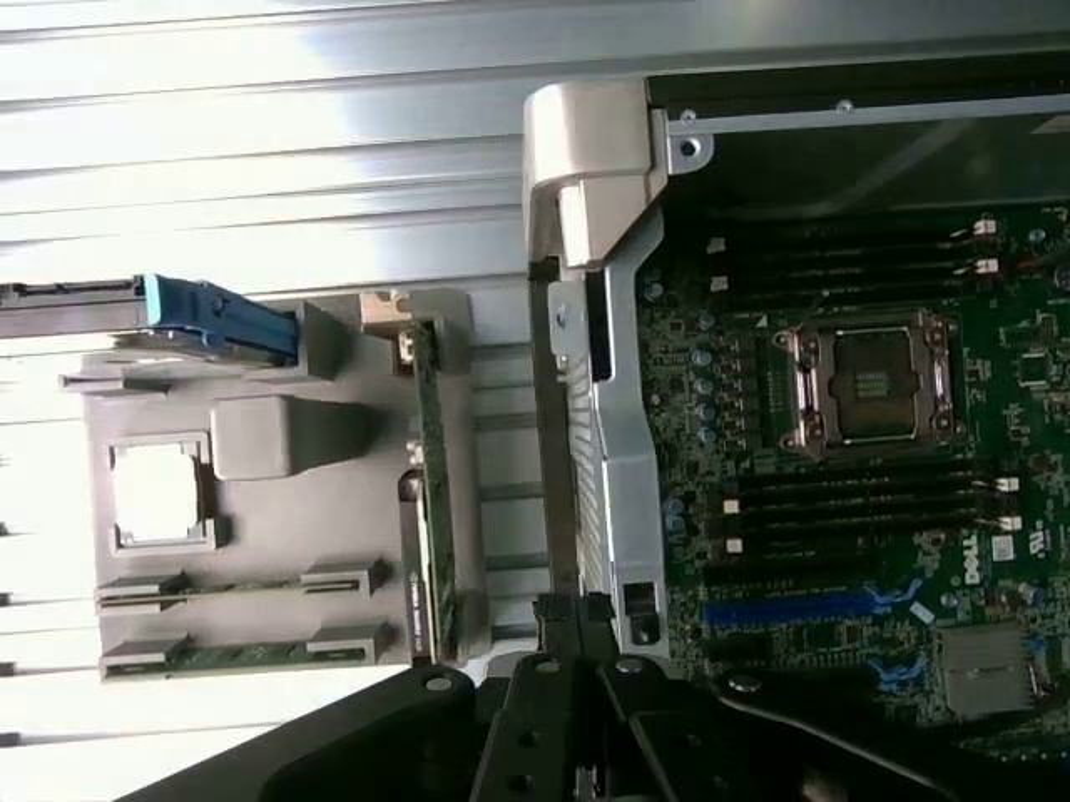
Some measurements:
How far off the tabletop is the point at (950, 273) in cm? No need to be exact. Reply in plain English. The point at (950, 273) is 2 centimetres above the tabletop.
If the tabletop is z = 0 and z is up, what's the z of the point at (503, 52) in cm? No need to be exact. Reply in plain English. The point at (503, 52) is 0 centimetres above the tabletop.
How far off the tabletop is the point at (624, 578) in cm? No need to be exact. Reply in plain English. The point at (624, 578) is 17 centimetres above the tabletop.
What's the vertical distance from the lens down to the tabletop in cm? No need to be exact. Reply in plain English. The lens's height over the tabletop is 37 centimetres.
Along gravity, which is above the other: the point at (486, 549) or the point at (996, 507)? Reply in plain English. The one that's higher is the point at (996, 507).
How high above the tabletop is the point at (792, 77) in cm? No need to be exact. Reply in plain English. Measured up from the tabletop, the point at (792, 77) is at 17 centimetres.
